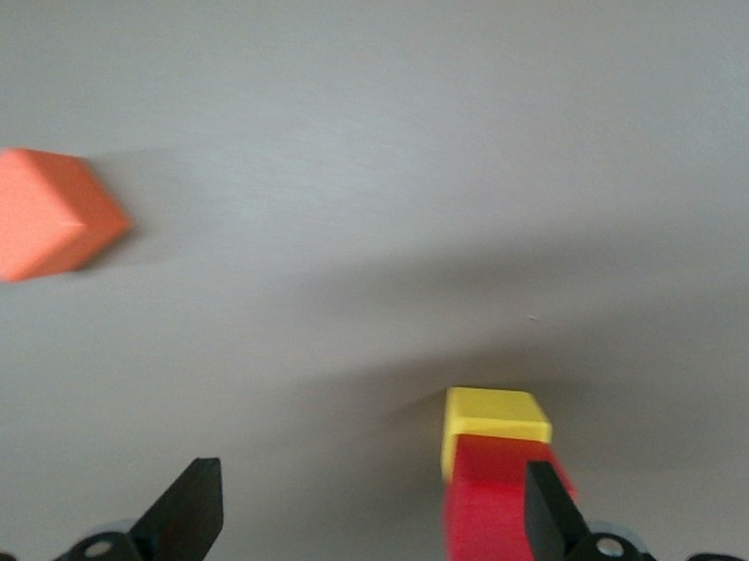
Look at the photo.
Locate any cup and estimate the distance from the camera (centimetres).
not in this picture
Which way is the yellow block seen at x=493, y=418, left or right of the gripper jaws?
right
Give the horizontal offset in the image from the fingertips to the red block seen at x=499, y=517. [centimetres] Round it. Count left as positive.
-5
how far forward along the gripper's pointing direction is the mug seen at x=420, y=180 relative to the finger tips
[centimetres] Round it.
no mug in this image
